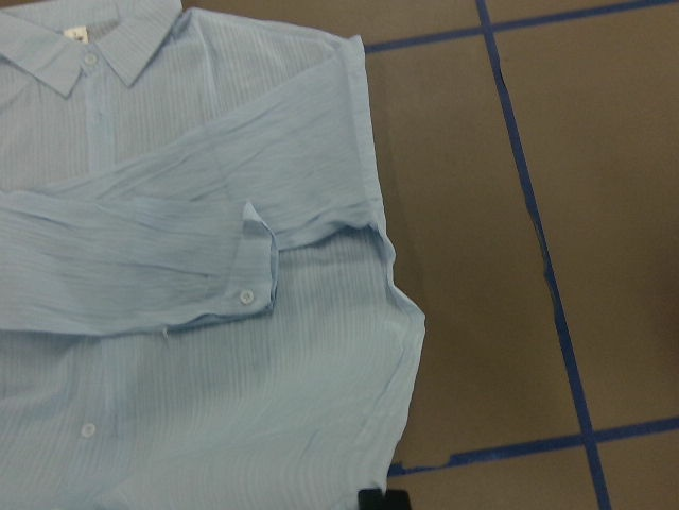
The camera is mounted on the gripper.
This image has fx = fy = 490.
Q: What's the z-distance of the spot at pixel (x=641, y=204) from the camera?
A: The range from the camera to the spot at pixel (x=641, y=204) is 45.8 cm.
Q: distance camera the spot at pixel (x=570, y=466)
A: The spot at pixel (x=570, y=466) appears at a camera distance of 41.1 cm.
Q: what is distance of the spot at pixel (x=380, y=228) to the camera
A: Measured from the camera, the spot at pixel (x=380, y=228) is 45.9 cm away.
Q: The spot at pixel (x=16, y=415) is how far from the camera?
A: Seen from the camera, the spot at pixel (x=16, y=415) lies at a depth of 43.7 cm.
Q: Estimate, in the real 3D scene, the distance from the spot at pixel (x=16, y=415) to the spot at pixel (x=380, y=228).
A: The 3D distance between the spot at pixel (x=16, y=415) and the spot at pixel (x=380, y=228) comes to 36.8 cm.
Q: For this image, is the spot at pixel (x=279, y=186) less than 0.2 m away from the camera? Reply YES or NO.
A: NO
